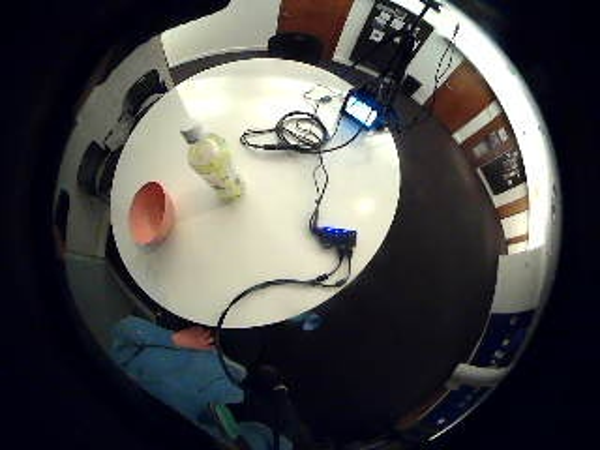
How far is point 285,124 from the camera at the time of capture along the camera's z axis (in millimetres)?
392

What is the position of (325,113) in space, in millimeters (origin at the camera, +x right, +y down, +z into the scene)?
(73, -363, 423)

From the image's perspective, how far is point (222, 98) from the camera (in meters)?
0.38

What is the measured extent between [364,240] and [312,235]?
137 millimetres

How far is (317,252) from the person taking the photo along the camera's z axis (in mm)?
321

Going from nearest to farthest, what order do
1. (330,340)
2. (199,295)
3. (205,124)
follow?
(199,295), (205,124), (330,340)

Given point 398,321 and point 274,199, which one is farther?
point 398,321

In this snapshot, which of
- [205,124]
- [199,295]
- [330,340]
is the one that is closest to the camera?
[199,295]

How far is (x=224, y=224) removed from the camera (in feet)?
0.98

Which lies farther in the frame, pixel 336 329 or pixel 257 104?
pixel 336 329

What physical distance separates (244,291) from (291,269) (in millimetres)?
112

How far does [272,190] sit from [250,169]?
8.4 cm

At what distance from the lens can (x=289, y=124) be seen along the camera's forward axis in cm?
39.4

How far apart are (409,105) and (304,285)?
1.07 m

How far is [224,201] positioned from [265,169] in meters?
0.13

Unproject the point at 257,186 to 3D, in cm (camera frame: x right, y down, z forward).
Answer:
(-11.5, -7.4, 33.5)

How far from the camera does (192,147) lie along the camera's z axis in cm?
15.2

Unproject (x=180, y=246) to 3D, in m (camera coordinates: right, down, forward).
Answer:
(-0.294, 0.071, 0.262)

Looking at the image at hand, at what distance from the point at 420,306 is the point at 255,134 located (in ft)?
2.81

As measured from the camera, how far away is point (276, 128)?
365 millimetres

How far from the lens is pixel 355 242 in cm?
32.1

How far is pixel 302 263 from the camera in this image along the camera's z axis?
30.9 cm

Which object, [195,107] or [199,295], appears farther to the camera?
[195,107]
